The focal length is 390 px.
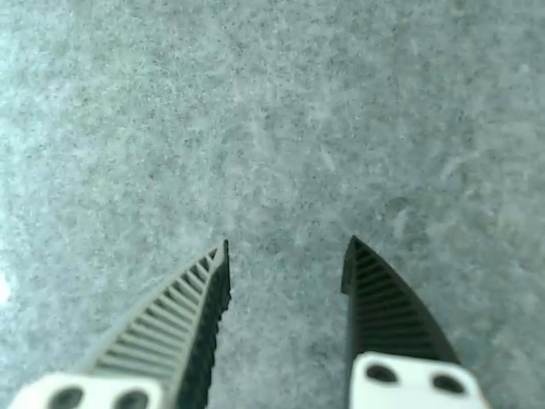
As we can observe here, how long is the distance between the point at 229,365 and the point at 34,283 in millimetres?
84

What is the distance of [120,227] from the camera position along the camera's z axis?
0.512ft

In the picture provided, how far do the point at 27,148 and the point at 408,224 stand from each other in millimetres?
158

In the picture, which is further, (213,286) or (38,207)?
(38,207)

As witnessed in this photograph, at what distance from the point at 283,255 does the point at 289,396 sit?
0.177ft

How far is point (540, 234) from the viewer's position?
0.503ft

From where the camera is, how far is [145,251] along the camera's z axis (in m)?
0.155

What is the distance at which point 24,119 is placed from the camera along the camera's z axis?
163 mm

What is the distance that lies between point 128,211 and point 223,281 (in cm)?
6.1

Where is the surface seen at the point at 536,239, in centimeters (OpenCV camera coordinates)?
(10.8, 1.6, 15.3)

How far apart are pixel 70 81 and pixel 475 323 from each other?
0.629ft

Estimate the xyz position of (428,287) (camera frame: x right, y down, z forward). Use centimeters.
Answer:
(6.5, 3.4, 15.2)

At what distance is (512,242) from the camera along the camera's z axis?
0.502ft

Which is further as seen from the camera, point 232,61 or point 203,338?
point 232,61

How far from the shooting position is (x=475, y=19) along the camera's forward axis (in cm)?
16.3

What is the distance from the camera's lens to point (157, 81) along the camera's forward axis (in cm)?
16.4

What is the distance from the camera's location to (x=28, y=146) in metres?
0.161

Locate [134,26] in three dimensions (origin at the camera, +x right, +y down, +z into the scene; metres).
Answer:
(-0.055, -0.075, 0.167)

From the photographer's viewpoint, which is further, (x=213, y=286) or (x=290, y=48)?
(x=290, y=48)

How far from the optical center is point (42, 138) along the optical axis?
161 millimetres

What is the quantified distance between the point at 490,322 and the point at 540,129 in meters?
0.080
